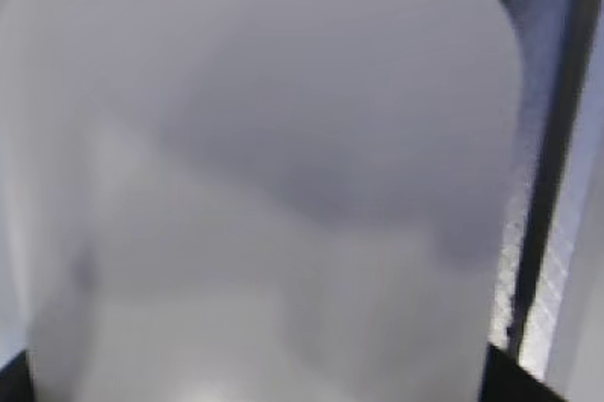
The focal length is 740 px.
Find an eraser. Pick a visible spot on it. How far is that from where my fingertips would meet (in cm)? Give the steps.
Where the fingertips would meet: at (252, 387), depth ≈ 12.1 cm
Eraser: at (258, 244), depth ≈ 9.1 cm
Forward = object depth - fingertip depth = 9.1 - 12.1 = -3.0 cm
Right of the fingertips ≈ 0.1 cm
Down from the fingertips ≈ -2.4 cm
Straight-line distance = √(forward² + right² + down²) = √((-3.0)² + 0.1² + (-2.4)²) = 3.8 cm
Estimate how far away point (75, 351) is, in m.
0.097
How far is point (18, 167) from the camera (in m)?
0.088
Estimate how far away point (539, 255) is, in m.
0.133
